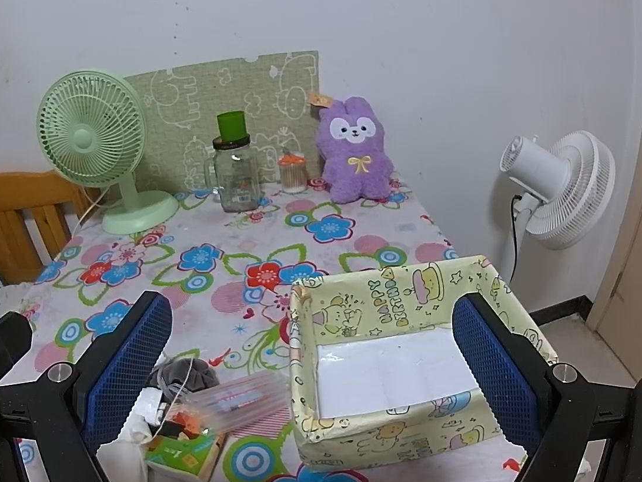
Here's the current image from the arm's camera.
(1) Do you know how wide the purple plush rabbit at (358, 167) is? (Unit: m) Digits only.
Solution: 0.121
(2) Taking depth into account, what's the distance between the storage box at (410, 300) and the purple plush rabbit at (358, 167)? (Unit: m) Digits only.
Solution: 0.373
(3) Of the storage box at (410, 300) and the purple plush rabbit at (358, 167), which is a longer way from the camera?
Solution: purple plush rabbit
